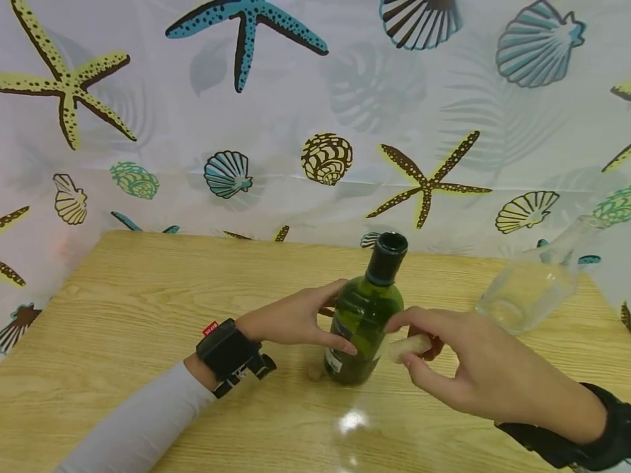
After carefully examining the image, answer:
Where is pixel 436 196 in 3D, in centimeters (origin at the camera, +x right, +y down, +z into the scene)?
(20.5, -7.6, 57.7)

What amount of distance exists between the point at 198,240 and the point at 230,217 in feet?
0.34

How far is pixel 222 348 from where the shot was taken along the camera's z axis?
0.34 metres

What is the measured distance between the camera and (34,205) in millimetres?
489

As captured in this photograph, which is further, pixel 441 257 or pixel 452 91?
pixel 441 257

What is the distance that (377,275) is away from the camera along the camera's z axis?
32.3 centimetres

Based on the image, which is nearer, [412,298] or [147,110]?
[147,110]

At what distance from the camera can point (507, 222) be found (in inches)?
24.62

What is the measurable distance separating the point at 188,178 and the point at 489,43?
0.48 meters

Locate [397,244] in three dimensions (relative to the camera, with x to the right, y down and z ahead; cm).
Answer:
(7.3, 0.8, 30.1)

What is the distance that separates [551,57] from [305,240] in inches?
18.74

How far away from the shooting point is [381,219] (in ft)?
2.03

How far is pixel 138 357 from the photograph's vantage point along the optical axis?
0.49 m

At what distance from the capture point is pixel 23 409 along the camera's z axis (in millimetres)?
424

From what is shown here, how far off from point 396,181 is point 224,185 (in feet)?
0.97

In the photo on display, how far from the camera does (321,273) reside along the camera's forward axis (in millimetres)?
644

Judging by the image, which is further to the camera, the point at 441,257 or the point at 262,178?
the point at 441,257

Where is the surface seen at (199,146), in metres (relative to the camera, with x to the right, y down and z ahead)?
(-0.190, -0.163, 0.531)

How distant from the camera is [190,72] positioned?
0.45 metres

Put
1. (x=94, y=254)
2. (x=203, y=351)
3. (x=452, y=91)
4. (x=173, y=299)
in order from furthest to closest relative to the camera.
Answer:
(x=94, y=254)
(x=173, y=299)
(x=452, y=91)
(x=203, y=351)

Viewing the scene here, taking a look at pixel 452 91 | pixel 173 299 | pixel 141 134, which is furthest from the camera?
pixel 173 299

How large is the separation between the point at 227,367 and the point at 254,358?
3.4 cm

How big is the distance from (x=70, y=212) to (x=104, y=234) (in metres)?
0.12
